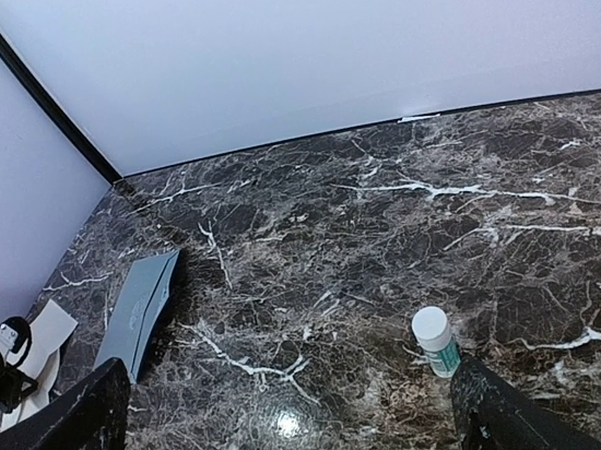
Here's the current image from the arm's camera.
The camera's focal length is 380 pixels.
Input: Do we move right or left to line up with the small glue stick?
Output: right
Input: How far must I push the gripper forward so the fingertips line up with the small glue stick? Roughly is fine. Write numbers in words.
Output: ten centimetres
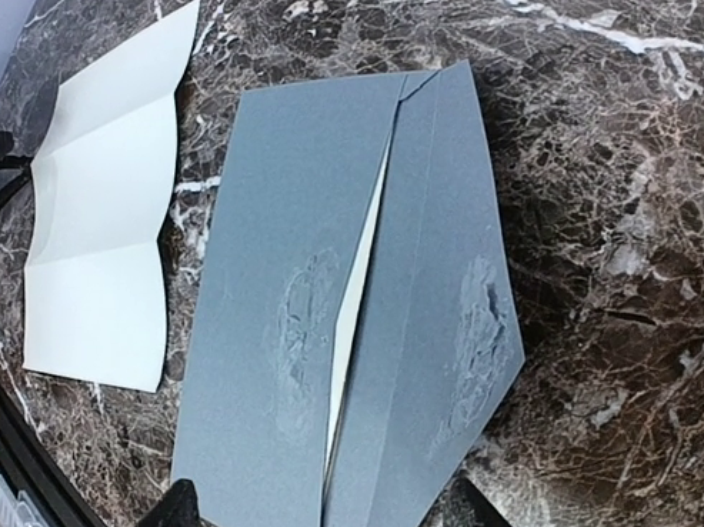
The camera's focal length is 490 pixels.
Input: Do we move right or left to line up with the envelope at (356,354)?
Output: right
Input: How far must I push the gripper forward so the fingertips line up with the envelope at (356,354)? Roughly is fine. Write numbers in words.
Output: nine centimetres
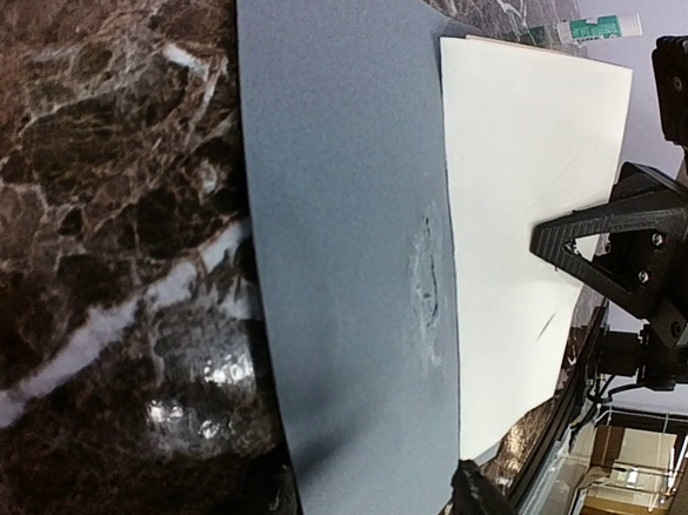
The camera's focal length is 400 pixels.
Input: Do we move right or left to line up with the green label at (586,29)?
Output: right
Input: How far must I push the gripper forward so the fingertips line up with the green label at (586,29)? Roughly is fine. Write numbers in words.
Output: thirty-two centimetres
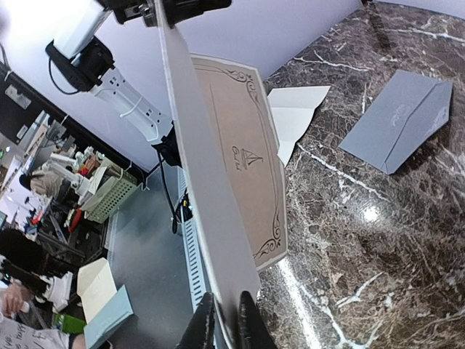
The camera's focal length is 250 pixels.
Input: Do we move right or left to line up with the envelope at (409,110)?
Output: right
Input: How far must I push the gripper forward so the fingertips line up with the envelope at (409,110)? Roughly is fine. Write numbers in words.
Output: twenty-eight centimetres
